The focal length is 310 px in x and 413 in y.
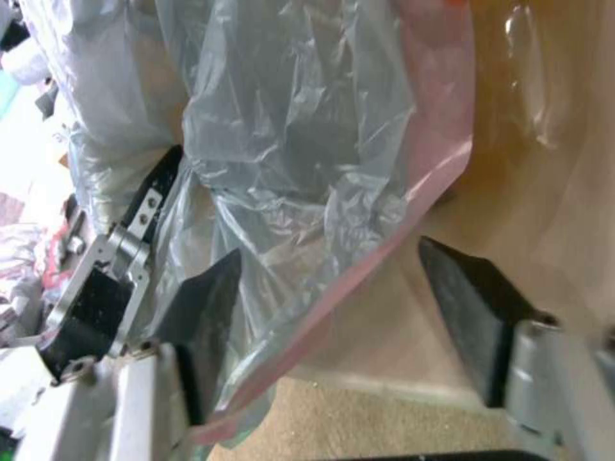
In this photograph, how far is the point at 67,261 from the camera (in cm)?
134.2

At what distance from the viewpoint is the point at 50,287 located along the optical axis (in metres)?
1.30

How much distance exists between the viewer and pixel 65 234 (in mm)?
1373

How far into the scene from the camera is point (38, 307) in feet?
4.27

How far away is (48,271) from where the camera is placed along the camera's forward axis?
135.8 centimetres

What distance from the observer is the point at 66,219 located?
1.42 m
